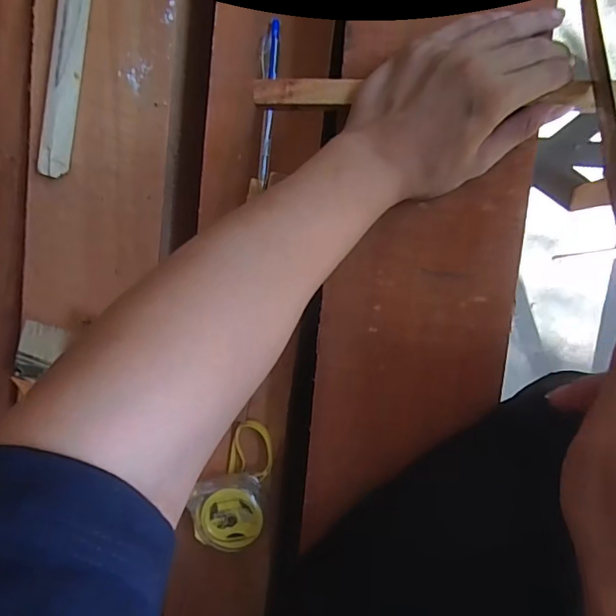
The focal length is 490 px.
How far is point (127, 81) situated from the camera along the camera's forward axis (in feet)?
1.569

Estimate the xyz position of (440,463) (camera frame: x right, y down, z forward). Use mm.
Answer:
(99, 116, 369)

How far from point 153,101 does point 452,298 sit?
0.339 meters

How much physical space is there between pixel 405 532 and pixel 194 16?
20.51 inches

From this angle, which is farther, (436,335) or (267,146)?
(267,146)

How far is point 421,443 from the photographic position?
0.370 m

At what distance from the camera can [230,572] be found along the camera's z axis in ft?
1.568

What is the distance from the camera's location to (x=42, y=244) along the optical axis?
1.647 feet

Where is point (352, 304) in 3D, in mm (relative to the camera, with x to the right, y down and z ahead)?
(33, -3, 369)

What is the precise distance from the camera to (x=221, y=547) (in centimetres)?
44.7

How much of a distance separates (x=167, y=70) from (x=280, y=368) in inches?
12.00

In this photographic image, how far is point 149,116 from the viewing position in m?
0.476

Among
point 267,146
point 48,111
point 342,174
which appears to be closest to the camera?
point 342,174

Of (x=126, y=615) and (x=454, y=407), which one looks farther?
(x=454, y=407)

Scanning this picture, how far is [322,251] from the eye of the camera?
0.843ft

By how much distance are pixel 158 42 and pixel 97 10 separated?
0.065 meters

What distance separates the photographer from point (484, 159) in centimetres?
32.9

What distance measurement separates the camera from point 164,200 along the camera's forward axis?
0.487 m

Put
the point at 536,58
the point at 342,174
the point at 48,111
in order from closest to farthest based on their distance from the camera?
the point at 342,174
the point at 536,58
the point at 48,111

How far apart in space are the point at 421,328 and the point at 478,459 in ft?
0.344

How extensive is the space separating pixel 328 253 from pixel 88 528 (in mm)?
173

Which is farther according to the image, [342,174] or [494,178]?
[494,178]

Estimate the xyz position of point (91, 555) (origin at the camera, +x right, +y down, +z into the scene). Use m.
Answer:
(-0.056, 0.064, 0.127)
